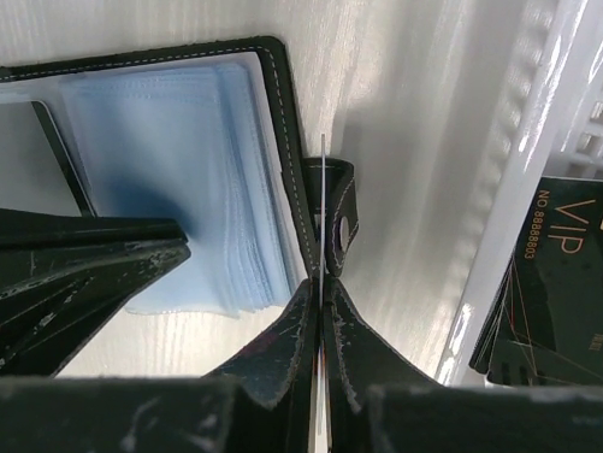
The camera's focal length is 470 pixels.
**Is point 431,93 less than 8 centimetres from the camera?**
no

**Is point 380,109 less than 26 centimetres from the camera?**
yes

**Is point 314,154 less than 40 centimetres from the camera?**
yes

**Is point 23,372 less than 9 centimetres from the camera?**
no

